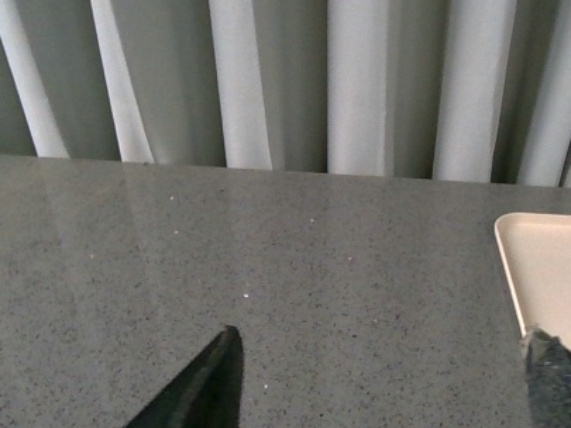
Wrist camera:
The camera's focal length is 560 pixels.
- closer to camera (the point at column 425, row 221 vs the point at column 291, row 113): point at column 425, row 221
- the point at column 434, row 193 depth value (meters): 0.657
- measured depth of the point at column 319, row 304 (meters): 0.482
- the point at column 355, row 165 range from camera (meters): 0.698
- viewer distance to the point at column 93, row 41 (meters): 0.687
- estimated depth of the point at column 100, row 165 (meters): 0.747
